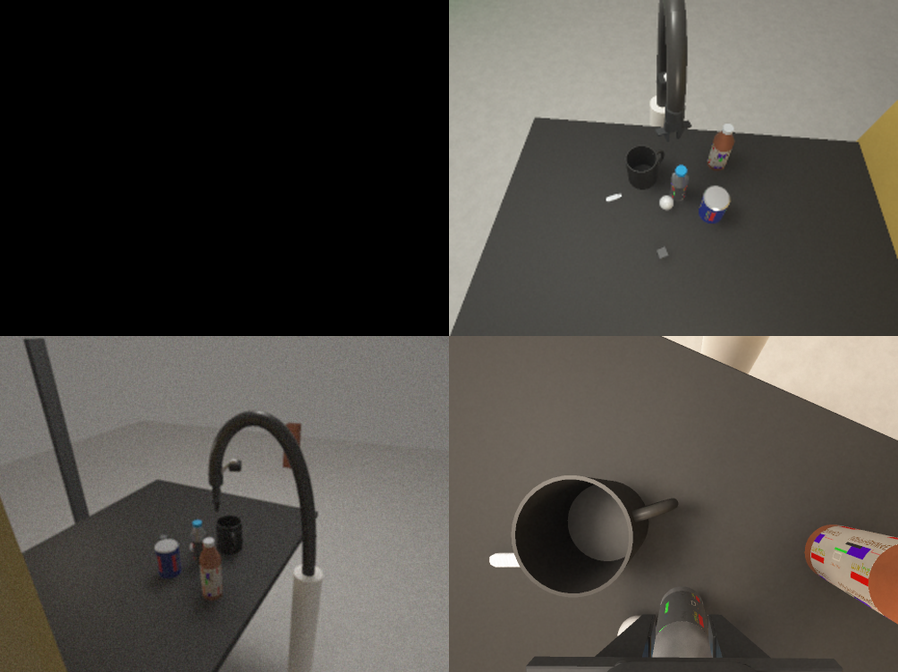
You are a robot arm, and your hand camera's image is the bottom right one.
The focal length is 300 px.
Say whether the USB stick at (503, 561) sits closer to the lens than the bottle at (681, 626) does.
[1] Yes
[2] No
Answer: [2]
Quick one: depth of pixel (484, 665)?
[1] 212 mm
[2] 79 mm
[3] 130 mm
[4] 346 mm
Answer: [4]
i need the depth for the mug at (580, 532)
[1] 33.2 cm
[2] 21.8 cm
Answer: [1]
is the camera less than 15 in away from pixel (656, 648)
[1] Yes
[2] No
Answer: [1]
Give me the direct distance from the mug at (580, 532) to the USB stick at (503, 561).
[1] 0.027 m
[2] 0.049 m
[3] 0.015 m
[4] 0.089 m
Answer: [4]
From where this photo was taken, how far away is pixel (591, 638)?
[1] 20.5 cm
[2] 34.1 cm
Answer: [2]
